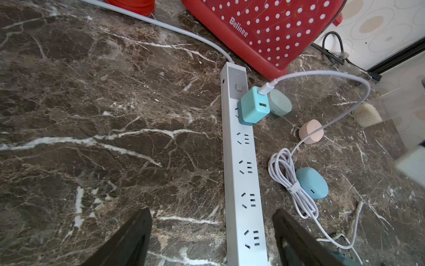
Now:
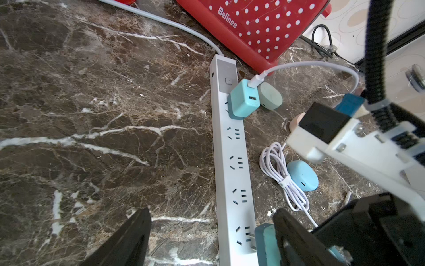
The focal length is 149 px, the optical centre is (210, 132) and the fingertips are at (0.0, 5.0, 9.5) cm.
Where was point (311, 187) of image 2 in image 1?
[320, 195]
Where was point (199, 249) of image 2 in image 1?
[208, 250]
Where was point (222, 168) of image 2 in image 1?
[232, 172]
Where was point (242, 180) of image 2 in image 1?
[250, 185]
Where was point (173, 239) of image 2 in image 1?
[183, 239]
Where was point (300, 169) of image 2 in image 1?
[309, 176]
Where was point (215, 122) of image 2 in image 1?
[225, 127]
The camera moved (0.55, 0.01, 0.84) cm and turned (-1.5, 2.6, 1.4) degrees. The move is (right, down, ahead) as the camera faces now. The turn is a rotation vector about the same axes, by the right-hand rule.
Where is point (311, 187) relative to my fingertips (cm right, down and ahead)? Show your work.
Match in image 1: (320, 195)
Lens distortion: small
With the camera's turn undone = (320, 195) rotated by (1.5, -2.6, -1.4) degrees = (310, 186)
Parallax in x = 310 - 311 = -1 px, too small to triangulate
Depth ≈ 26.7 cm
Right of the camera ≈ 18.1 cm
Down from the camera ≈ 9.3 cm
Offset = (right, down, depth) - fingertips = (18.1, 9.3, 26.7) - (0.0, 5.0, 9.5) = (18.1, 4.3, 17.2) cm
Would the fingertips close on that exact spot? no
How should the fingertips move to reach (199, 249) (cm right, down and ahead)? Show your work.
Match in image 1: (208, 250)
Lens distortion: small
With the camera's turn undone = (208, 250) rotated by (1.5, -2.6, -1.4) degrees = (204, 244)
Parallax in x = 204 - 199 = 5 px, too small to triangulate
Depth ≈ 18.9 cm
Right of the camera ≈ -1.4 cm
Down from the camera ≈ 13.9 cm
Offset = (right, down, depth) - fingertips = (-1.4, 13.9, 18.9) - (0.0, 5.0, 9.5) = (-1.4, 8.9, 9.4) cm
Would the fingertips close on that exact spot? no
